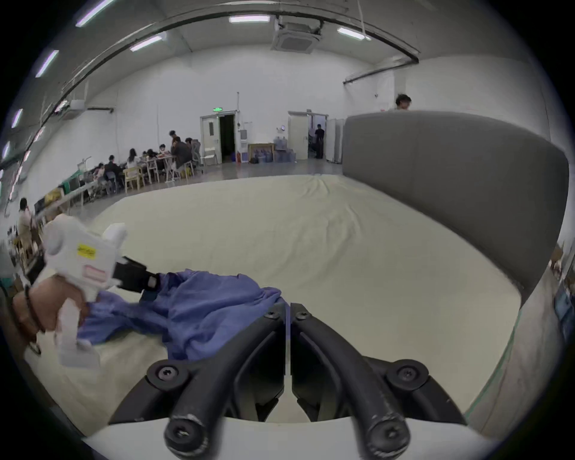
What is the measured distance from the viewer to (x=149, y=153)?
4350 millimetres

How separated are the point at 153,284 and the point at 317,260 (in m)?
0.363

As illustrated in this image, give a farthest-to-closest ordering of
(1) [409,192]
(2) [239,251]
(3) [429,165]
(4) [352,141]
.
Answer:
(4) [352,141], (1) [409,192], (3) [429,165], (2) [239,251]

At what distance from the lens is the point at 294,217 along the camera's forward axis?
0.601 meters

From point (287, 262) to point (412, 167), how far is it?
0.758 metres

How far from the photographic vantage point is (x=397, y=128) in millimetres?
666

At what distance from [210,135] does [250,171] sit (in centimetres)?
309.2

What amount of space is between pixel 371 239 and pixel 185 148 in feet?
15.982

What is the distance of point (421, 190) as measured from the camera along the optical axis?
0.619 metres

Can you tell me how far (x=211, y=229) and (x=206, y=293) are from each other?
0.364 metres

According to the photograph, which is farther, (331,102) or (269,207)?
(331,102)

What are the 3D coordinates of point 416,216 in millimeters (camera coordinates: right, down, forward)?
(573, -63, 615)

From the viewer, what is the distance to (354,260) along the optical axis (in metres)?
0.388

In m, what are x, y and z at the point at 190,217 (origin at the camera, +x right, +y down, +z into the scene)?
(-0.389, -0.049, 0.612)

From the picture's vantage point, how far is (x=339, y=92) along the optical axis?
5582 millimetres

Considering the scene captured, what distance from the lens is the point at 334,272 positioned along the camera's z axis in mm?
355

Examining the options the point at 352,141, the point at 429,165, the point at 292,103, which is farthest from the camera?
the point at 292,103

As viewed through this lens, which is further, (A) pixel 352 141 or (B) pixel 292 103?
(B) pixel 292 103

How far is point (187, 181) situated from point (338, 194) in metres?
4.289

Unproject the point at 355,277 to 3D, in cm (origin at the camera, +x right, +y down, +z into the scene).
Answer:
(14.6, 10.2, 33.8)

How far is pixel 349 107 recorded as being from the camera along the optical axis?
5968 millimetres

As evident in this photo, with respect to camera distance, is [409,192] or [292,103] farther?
[292,103]

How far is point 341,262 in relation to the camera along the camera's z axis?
0.384 metres
